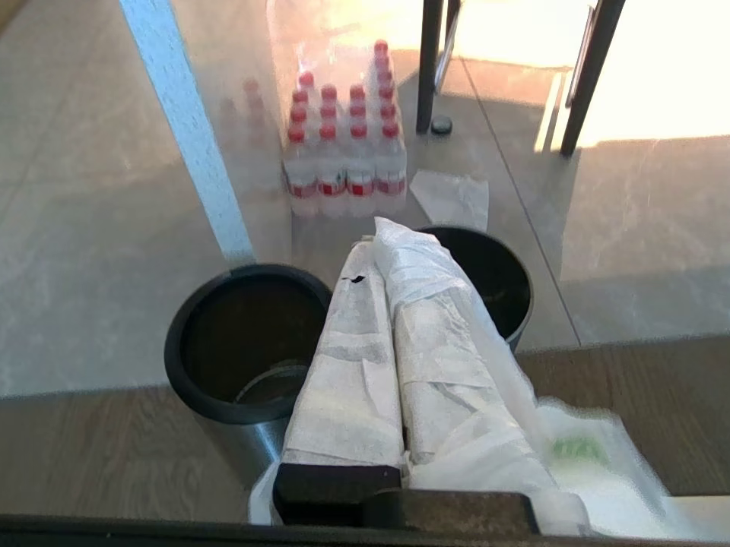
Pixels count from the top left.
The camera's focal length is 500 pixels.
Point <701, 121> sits 1256 millimetres from the camera.
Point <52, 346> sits 908 millimetres from the camera.
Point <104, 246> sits 1066 millimetres from the camera.
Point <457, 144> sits 1241 millimetres from the camera.
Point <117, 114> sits 1398 millimetres from the camera.
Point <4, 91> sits 1512 millimetres from the camera.
